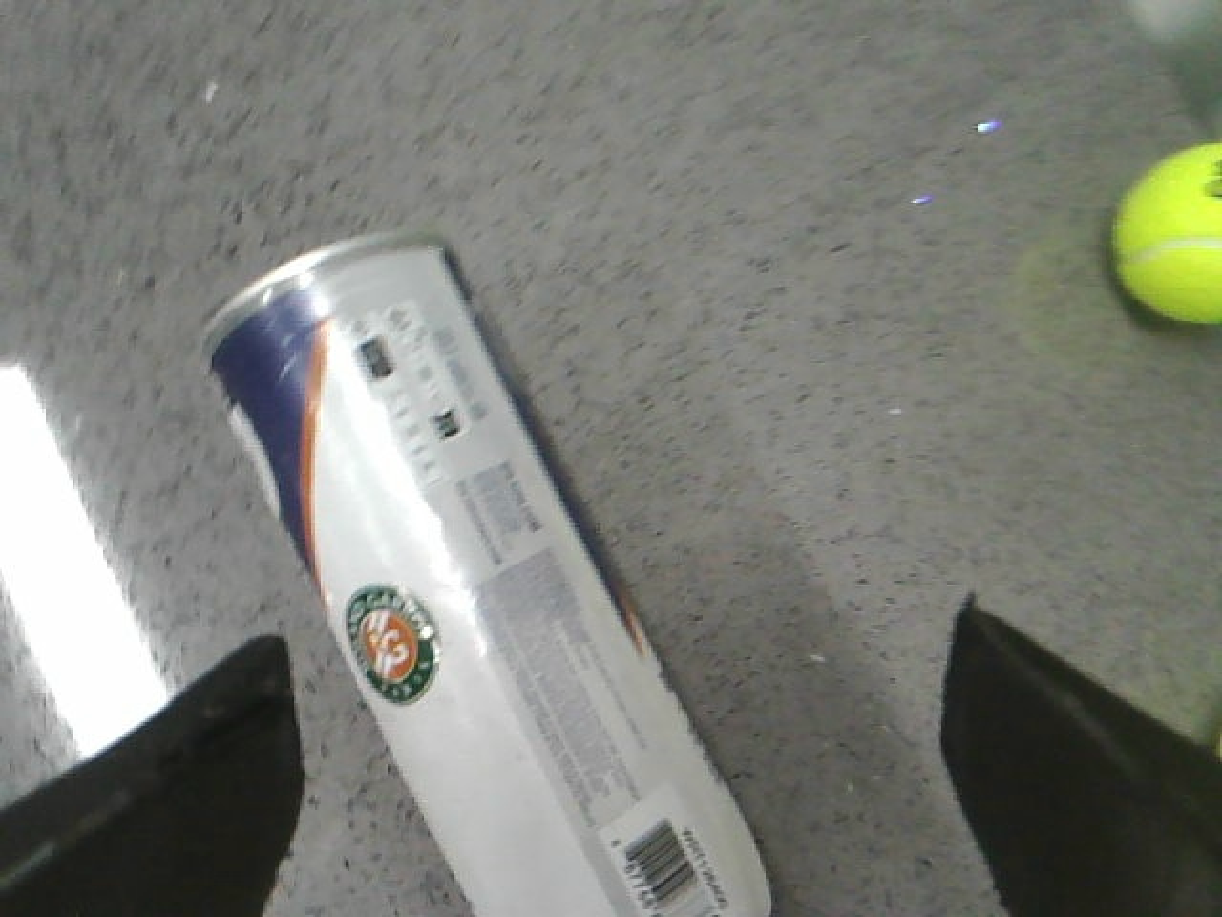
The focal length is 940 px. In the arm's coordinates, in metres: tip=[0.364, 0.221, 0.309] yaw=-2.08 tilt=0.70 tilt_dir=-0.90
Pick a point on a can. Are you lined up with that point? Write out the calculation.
Can: pixel (569, 793)
Spot straight below the gripper: (480, 702)
Gap right in the picture ≈ 0.023 m
Gap up in the picture ≈ -0.020 m
Picture right, in the arm's axes = (cos(yaw), sin(yaw)) = (cos(-2.08), sin(-2.08)) = (-0.487, -0.873)
Picture up, in the arm's axes = (-sin(yaw), cos(yaw)) = (0.873, -0.487)
Move = gap right × picture right + gap up × picture up = 0.023 × (-0.487, -0.873) + (-0.020) × (0.873, -0.487) = (-0.029, -0.010) m
Goal = tip + move = (0.364, 0.221) + (-0.029, -0.010) = (0.335, 0.211) m
Length of the move = √((-0.029)² + (-0.010)²) = 0.031 m
Lined up (within 0.02 m)? 0.031 ≥ 0.02, so no
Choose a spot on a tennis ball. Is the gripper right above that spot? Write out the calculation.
Tennis ball: pixel (1169, 220)
Spot straight below the gripper: (480, 702)
Gap right in the picture ≈ 0.254 m
Gap up in the picture ≈ 0.168 m
Picture right, in the arm's axes = (cos(yaw), sin(yaw)) = (cos(-2.08), sin(-2.08)) = (-0.487, -0.873)
Picture up, in the arm's axes = (-sin(yaw), cos(yaw)) = (0.873, -0.487)
Move = gap right × picture right + gap up × picture up = 0.254 × (-0.487, -0.873) + 0.168 × (0.873, -0.487) = (0.023, -0.304) m
Goal = tip + move = (0.364, 0.221) + (0.023, -0.304) = (0.387, -0.083) m
Length of the move = √(0.023² + (-0.304)²) = 0.305 m
Lined up (within 0.02 m)? 0.305 ≥ 0.02, so no
